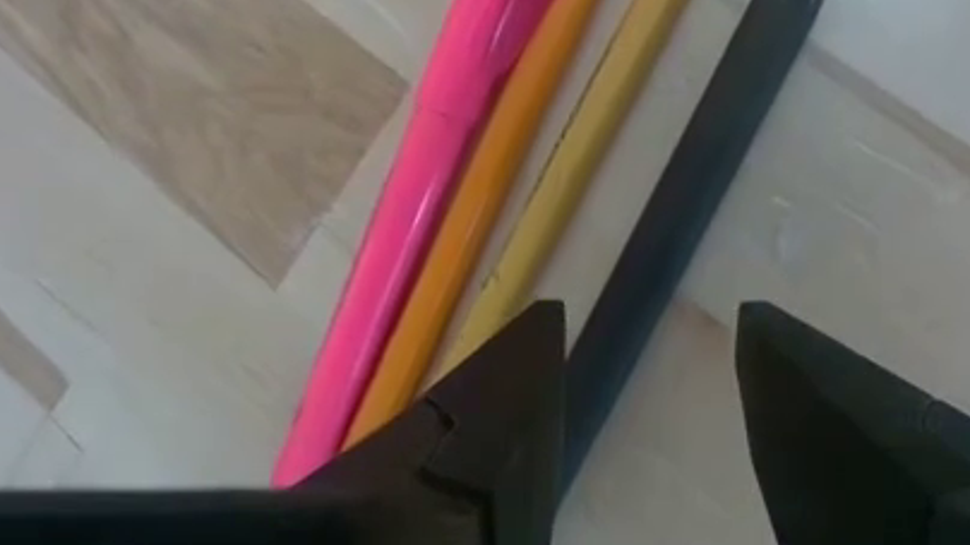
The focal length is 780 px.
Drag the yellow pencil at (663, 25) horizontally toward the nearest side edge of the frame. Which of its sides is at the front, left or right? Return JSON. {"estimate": "right"}
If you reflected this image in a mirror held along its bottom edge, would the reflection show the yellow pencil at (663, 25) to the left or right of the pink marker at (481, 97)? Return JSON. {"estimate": "right"}
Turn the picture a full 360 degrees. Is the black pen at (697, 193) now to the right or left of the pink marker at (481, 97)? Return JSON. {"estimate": "right"}
